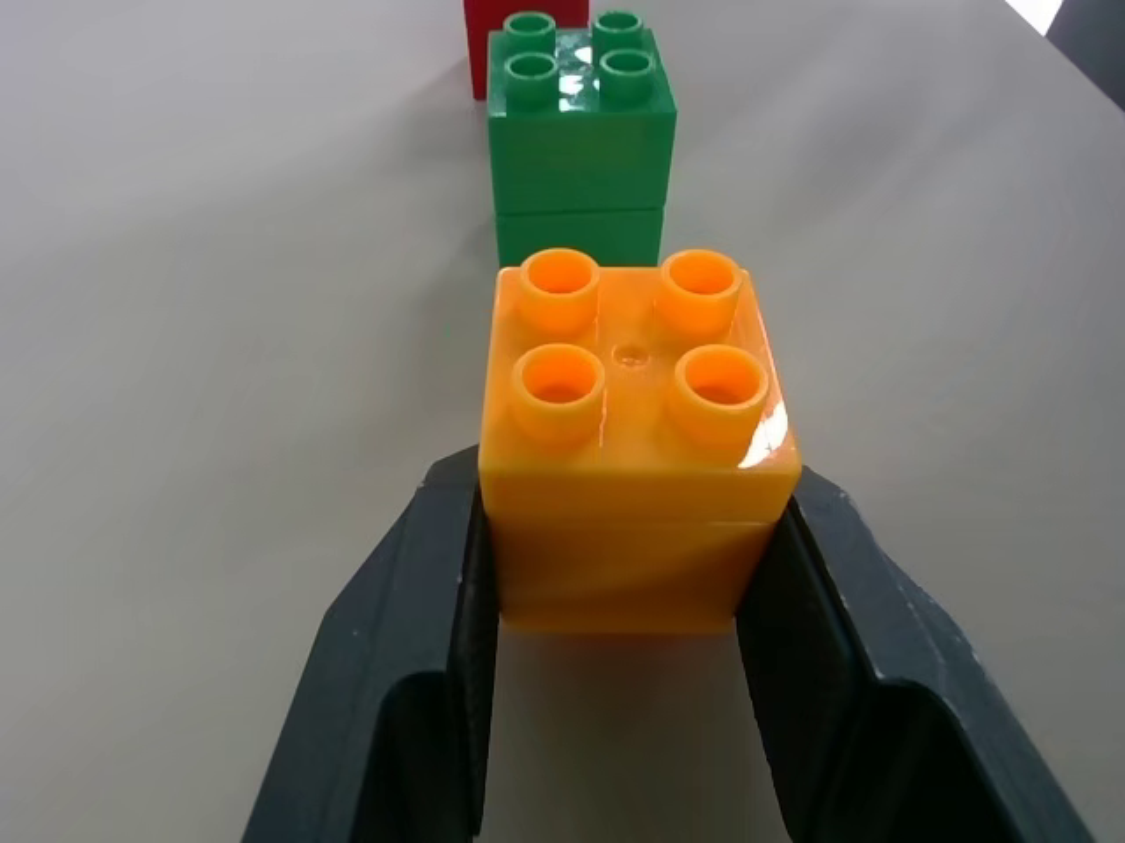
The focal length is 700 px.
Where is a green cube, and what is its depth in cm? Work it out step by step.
Pixel: (580, 150)
Edge pixels: (489, 115), (675, 106)
Size in pixels = sqrt((675 - 489)**2 + (115 - 106)**2) = 186 px
True size ~ 3.0 cm
Distance from the camera = focal length * true size / size in pixels = 700 * 3.0 / 186 = 11.3 cm
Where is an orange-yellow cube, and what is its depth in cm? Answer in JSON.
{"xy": [631, 439], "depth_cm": 7.1}
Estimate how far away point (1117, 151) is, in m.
0.162
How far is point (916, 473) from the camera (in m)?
0.101
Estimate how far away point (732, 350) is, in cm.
7.3
